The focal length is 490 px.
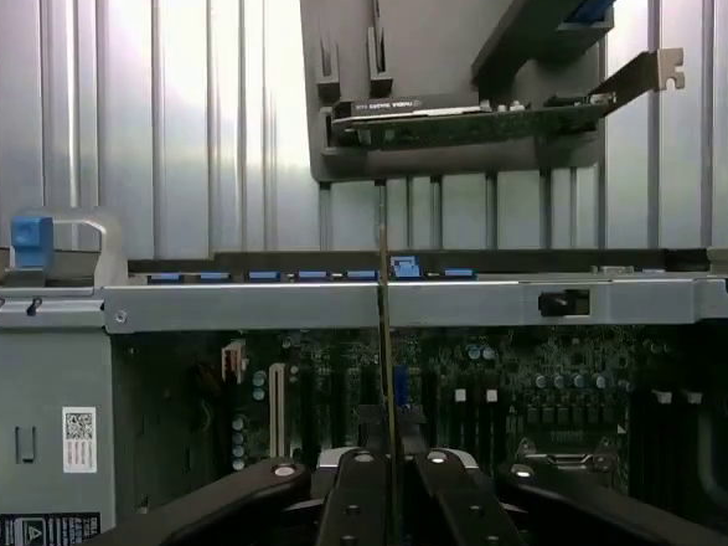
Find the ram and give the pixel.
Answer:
[386,340]

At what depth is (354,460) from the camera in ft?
0.357

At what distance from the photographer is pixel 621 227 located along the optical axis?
35.4 centimetres

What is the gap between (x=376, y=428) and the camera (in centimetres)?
13.4

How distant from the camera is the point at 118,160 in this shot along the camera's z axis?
0.342 meters

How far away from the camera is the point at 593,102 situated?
267 millimetres

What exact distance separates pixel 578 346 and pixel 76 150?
0.379 m

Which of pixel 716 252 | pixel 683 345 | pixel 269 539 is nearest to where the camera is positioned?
pixel 269 539

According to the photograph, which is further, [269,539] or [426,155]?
[426,155]

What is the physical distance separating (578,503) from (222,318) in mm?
133

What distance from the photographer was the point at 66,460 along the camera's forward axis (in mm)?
185

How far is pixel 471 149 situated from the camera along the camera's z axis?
1.145 feet

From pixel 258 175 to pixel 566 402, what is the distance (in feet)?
0.876

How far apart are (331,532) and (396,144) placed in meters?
0.267

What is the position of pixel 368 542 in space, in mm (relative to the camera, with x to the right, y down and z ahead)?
(1, 42, 75)

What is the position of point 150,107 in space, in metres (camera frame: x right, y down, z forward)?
(-0.152, -0.118, 0.343)

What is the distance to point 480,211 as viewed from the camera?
13.86 inches

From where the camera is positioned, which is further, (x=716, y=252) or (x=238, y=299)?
(x=716, y=252)
